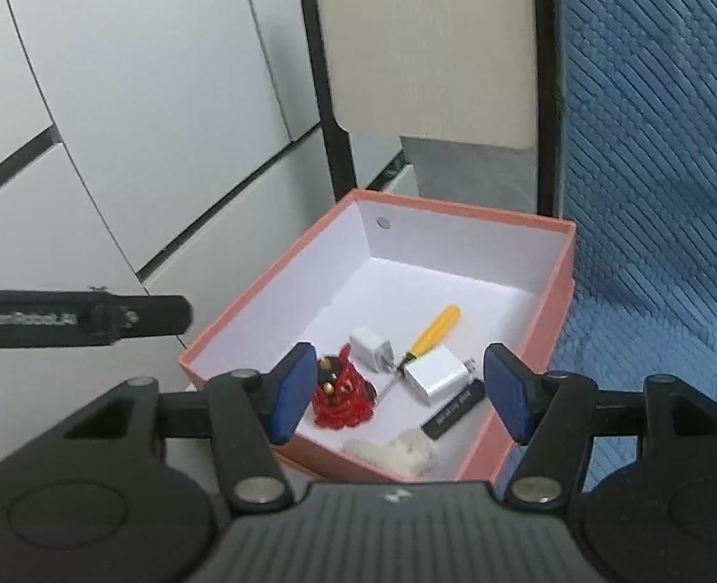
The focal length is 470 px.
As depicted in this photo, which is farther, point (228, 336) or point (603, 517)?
point (228, 336)

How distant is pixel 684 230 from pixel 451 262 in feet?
1.010

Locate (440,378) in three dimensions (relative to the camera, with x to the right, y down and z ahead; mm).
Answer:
(85, 92, 485)

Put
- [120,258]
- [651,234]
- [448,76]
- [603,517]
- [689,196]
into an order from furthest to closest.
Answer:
[120,258] → [448,76] → [651,234] → [689,196] → [603,517]

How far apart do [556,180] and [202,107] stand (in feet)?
1.623

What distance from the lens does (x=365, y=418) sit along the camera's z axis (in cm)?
48.7

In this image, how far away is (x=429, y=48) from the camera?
0.500m

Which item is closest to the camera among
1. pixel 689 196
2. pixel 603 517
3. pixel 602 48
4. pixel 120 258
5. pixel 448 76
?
pixel 603 517

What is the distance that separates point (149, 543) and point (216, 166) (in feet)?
2.250

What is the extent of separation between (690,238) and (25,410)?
832 mm

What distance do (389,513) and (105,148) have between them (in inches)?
23.49

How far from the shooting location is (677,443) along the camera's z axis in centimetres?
5.9

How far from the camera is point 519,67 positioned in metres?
0.450

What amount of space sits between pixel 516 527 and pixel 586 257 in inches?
20.93

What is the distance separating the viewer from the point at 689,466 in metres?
0.053

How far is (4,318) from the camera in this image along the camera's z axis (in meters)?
0.124

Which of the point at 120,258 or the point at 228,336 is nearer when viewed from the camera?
the point at 228,336

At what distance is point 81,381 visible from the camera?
0.551 m

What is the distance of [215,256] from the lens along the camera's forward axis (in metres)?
0.714

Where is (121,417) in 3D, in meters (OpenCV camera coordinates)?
(-0.047, 0.026, 0.082)

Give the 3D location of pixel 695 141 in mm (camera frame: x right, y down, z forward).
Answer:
(338, -144, 366)

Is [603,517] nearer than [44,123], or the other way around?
[603,517]

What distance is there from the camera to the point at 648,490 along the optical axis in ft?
0.168
